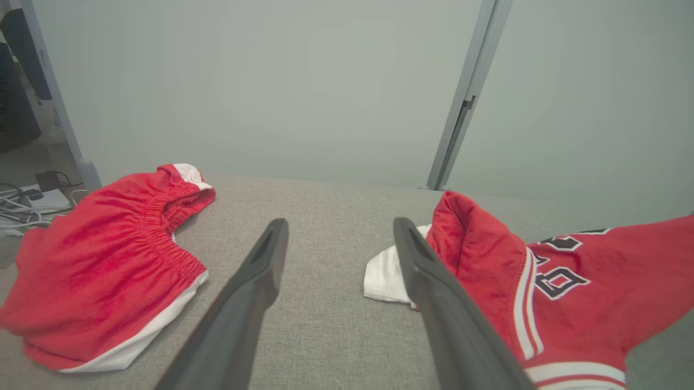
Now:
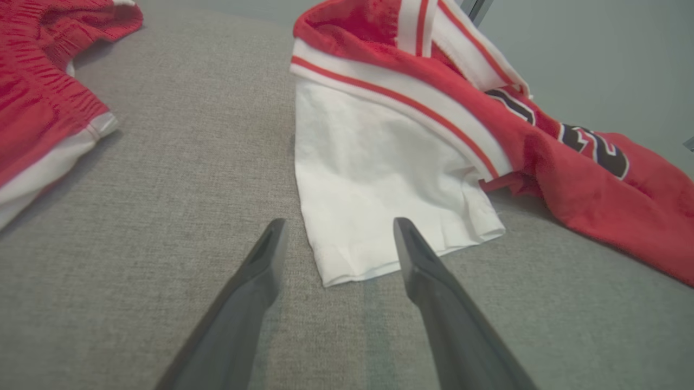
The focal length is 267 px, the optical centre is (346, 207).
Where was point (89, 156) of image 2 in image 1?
[192, 300]
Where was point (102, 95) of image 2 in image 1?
[195, 254]
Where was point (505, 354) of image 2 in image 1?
on the gripper
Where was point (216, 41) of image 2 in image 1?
[264, 205]
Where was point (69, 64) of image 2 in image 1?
[172, 234]
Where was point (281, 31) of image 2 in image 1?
[306, 189]
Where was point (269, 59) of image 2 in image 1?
[300, 214]
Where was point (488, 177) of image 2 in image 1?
hidden
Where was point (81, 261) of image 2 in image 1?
hidden
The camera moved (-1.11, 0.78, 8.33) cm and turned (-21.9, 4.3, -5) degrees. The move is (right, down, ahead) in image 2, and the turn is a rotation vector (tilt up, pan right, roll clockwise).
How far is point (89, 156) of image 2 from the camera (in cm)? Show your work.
Match in image 1: (192, 300)
Lens distortion: too large to triangulate
Depth ≈ 13.9 cm
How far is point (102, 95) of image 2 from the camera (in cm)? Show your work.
Match in image 1: (195, 254)
Lens distortion: too large to triangulate
Depth ≈ 16.8 cm
